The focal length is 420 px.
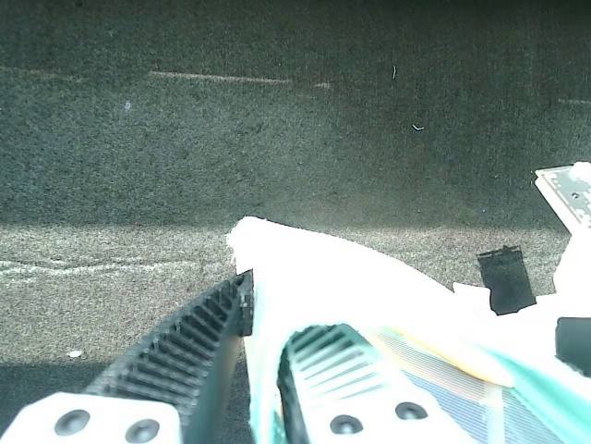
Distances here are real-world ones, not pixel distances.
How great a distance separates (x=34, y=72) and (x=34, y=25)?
0.073 feet

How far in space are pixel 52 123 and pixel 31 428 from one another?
0.184 m

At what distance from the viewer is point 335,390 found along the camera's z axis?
0.086 m

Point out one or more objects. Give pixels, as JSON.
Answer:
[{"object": "pouch", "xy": [369, 278]}]

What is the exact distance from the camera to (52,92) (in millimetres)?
210

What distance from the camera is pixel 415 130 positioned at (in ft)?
0.762

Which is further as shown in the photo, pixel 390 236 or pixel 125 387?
pixel 390 236

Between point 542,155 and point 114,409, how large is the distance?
0.255m

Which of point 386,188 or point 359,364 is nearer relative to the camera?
point 359,364

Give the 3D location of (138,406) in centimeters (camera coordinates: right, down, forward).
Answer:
(-2.5, 3.2, 7.2)

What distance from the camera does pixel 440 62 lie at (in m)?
0.226

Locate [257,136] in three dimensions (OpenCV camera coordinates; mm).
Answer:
(-15, -43, 224)

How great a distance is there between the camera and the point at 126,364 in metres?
0.087

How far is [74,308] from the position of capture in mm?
231

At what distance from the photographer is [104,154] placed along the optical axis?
0.713ft

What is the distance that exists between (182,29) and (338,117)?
0.298 feet

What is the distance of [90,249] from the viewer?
22.6cm
